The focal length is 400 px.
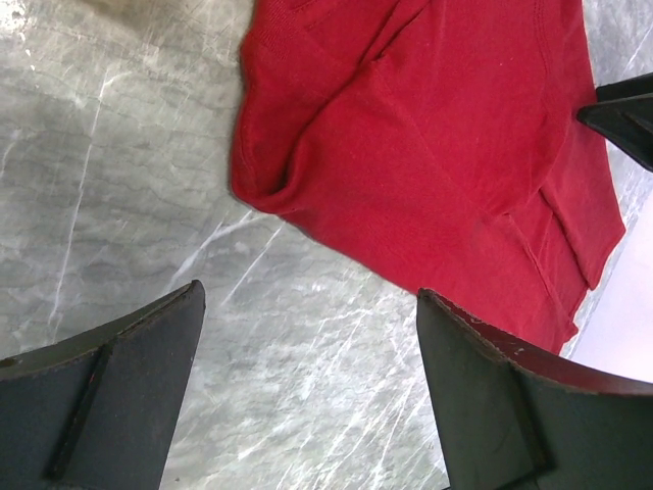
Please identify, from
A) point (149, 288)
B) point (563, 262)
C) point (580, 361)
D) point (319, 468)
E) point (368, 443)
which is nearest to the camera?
point (149, 288)

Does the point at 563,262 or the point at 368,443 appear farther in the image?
the point at 563,262

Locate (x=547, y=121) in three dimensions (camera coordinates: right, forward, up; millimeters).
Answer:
(180, 321, 102)

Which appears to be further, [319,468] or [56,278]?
[319,468]

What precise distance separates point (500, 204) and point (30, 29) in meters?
0.305

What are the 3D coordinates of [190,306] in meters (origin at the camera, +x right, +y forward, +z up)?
(-0.045, 0.134, -0.020)

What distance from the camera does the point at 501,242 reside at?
0.357m

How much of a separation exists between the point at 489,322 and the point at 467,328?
338 mm

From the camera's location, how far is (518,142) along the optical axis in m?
0.310

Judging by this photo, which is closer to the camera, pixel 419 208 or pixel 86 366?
pixel 86 366

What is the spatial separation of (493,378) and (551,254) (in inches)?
17.60

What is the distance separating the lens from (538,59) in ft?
0.954

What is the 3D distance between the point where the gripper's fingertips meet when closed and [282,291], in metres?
0.077

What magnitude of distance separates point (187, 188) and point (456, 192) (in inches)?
7.41

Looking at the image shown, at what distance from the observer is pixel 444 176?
0.262m

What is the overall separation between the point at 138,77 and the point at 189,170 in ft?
0.131

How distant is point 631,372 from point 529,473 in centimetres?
79.4

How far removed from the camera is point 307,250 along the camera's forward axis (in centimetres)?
22.6

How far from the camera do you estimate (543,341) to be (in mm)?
546

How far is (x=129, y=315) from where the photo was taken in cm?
10.9

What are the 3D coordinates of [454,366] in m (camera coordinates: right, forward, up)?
(0.035, 0.107, -0.032)

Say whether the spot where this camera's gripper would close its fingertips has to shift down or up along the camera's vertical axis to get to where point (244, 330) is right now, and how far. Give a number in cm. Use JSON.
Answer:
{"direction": "down", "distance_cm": 2.7}

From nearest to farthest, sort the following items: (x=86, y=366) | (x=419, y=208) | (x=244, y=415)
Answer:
1. (x=86, y=366)
2. (x=244, y=415)
3. (x=419, y=208)

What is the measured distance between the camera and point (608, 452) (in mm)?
53

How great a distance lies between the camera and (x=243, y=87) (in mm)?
172

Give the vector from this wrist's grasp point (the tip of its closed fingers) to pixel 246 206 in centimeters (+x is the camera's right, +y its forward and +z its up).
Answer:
(-3.2, 4.3, 3.7)

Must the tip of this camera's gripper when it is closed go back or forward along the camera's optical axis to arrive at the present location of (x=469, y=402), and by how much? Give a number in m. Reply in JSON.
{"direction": "back", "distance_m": 0.054}
